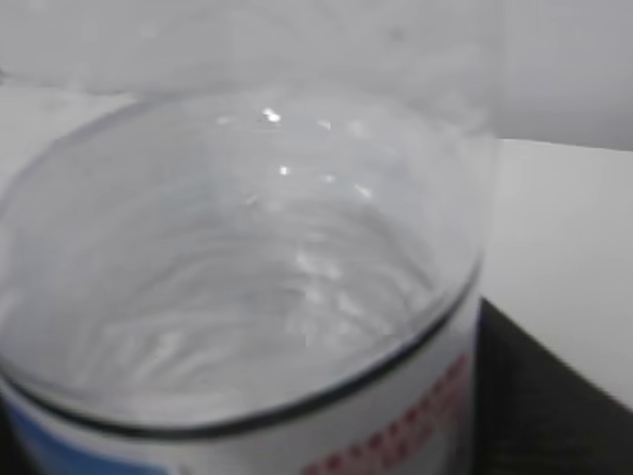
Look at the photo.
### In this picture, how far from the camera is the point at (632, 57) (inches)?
Depth: 12.2 in.

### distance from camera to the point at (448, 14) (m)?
That's 0.325 m.

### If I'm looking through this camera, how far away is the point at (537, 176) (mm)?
The depth is 297 mm.

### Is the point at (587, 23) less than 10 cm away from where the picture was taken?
No

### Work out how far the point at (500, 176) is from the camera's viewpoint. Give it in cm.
It's roughly 30.1 cm from the lens.

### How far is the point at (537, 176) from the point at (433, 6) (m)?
Roughly 0.088 m.

